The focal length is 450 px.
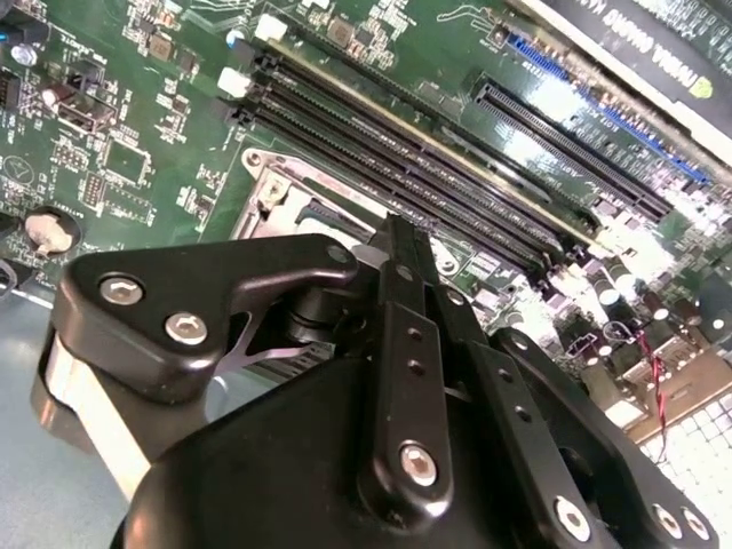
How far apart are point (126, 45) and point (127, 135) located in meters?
0.034

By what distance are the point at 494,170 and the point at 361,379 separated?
12.0cm

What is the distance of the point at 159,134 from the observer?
6.94 inches

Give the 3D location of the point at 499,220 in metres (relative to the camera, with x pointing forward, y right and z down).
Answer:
(0.183, 0.054, -0.021)

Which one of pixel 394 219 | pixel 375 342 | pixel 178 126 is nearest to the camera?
pixel 375 342

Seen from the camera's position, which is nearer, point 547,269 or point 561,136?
point 561,136

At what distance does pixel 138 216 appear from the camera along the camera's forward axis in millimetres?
198

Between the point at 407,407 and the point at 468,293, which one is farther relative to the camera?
the point at 468,293

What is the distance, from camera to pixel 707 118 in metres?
0.094

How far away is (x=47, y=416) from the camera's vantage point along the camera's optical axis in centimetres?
8.1

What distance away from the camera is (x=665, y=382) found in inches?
8.22

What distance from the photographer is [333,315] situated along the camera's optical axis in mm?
110

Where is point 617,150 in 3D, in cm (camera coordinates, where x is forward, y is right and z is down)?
(16.8, 9.5, -4.6)

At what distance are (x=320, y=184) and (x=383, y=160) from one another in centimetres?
2.7

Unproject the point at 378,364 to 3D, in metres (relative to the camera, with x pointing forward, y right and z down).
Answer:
(0.082, 0.002, 0.017)

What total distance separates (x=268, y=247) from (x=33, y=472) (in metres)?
0.312

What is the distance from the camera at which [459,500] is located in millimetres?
69

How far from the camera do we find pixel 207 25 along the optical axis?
15.4 cm

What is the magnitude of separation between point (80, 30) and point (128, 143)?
41 mm

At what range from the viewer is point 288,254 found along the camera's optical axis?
103mm

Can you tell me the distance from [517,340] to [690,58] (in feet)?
0.235

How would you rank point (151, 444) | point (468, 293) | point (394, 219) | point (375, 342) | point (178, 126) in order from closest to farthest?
point (151, 444) < point (375, 342) < point (394, 219) < point (178, 126) < point (468, 293)

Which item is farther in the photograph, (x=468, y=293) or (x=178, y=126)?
(x=468, y=293)
